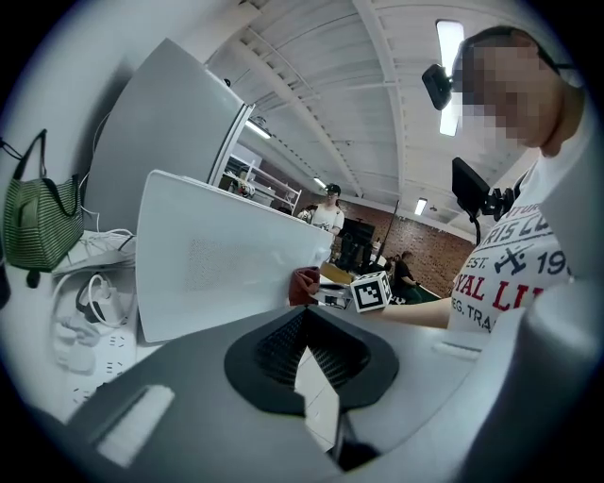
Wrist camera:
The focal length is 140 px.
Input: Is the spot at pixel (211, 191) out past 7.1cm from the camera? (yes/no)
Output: yes
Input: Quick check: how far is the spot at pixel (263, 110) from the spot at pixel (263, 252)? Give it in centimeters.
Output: 342.2cm
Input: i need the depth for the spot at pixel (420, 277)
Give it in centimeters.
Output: 353.9cm
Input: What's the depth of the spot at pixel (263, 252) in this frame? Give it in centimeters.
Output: 25.9cm
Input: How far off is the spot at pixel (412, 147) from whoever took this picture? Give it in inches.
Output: 73.3in
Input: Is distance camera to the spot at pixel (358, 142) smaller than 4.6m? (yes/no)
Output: yes
